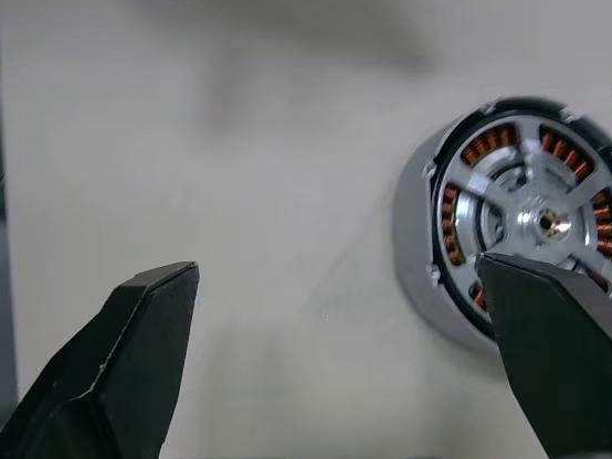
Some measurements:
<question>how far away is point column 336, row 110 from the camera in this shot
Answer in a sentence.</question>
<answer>The picture puts point column 336, row 110 at a depth of 170 millimeters.</answer>
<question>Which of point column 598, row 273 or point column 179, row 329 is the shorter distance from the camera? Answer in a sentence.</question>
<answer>Point column 598, row 273 and point column 179, row 329 differ in depth, and the closer of them is point column 179, row 329.</answer>
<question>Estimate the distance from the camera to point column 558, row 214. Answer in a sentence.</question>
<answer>Seen from the camera, point column 558, row 214 lies at a depth of 169 millimeters.</answer>
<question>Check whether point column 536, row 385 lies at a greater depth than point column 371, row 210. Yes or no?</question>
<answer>no</answer>
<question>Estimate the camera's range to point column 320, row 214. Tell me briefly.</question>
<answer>The camera depth at point column 320, row 214 is 163 millimeters.</answer>
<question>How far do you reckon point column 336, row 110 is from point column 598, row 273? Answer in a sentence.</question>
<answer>The direct distance between point column 336, row 110 and point column 598, row 273 works out to 118 millimeters.</answer>
